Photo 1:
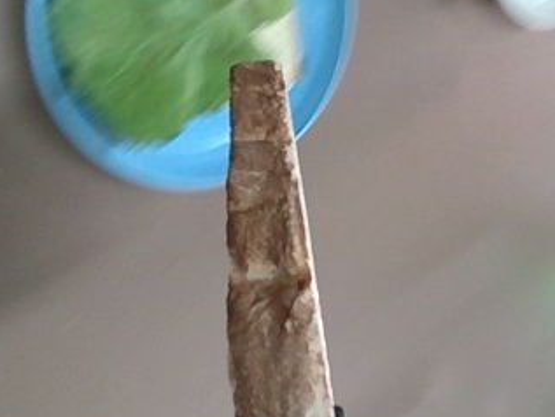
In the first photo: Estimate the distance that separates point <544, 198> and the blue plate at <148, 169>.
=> Approx. 46.6 centimetres.
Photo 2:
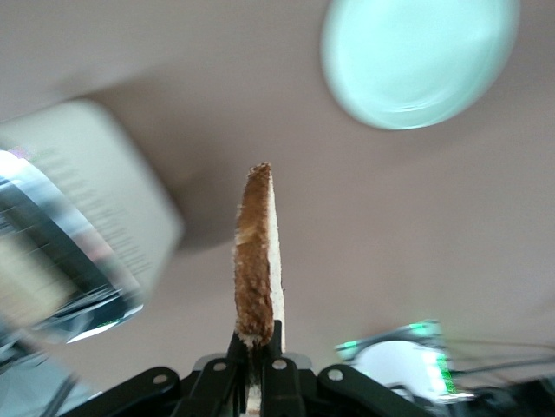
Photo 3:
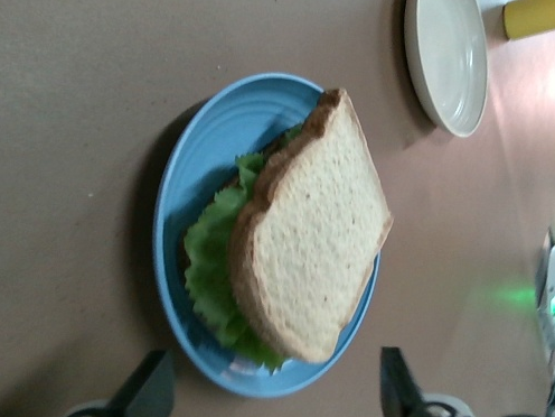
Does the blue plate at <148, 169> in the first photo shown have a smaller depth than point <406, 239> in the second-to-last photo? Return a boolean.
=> True
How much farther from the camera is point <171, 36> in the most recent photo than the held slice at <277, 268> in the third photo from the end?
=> 10.6 centimetres.
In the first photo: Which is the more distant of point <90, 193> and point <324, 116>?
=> Point <324, 116>.
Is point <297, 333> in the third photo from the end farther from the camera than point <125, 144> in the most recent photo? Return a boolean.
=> False
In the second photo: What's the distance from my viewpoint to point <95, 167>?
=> Approx. 39.0 centimetres.
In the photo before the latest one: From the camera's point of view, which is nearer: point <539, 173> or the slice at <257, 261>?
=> The slice at <257, 261>.
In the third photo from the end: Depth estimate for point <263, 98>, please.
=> Approx. 17.1 centimetres.
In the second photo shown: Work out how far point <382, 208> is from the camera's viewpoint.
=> Approx. 51.4 centimetres.
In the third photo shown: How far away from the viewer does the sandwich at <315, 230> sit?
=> Approx. 23.8 centimetres.
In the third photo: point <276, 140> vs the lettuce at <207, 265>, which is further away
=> Point <276, 140>.
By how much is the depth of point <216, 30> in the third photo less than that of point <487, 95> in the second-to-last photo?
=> 16.2 centimetres.
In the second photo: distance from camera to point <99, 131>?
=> Approx. 42.3 centimetres.
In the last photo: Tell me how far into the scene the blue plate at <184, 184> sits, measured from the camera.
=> Approx. 24.1 centimetres.
